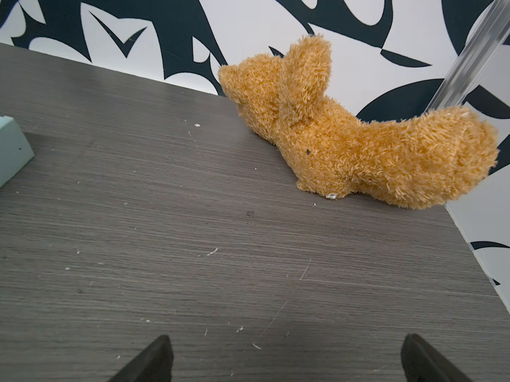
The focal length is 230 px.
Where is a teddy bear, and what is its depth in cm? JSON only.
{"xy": [415, 162], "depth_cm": 18.7}
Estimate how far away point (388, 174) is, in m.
0.208
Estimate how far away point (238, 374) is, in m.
0.169
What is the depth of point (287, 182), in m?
0.318
